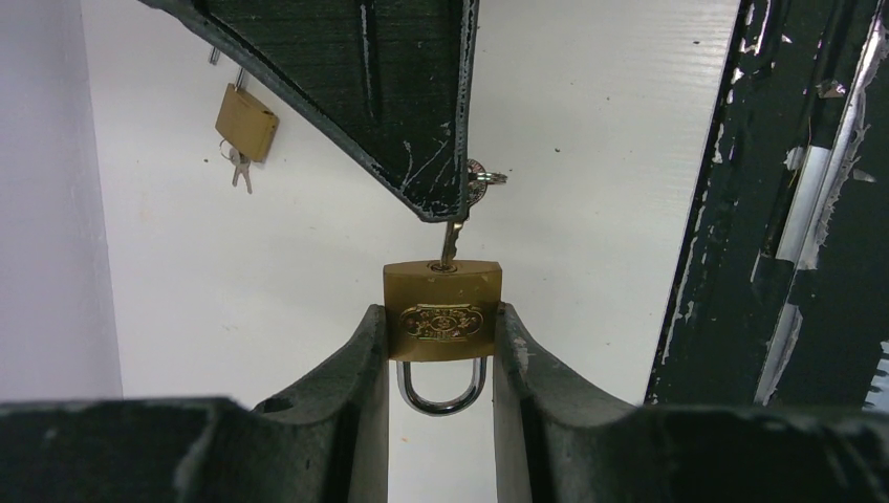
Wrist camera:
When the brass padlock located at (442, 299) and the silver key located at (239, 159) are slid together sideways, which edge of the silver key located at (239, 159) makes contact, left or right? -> right
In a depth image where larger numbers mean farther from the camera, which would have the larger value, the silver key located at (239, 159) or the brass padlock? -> the silver key
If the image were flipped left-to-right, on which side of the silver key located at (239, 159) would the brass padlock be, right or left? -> left
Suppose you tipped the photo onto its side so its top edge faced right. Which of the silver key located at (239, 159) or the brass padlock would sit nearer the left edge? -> the brass padlock
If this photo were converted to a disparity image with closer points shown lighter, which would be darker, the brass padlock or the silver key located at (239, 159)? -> the silver key
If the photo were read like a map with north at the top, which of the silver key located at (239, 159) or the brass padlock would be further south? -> the brass padlock
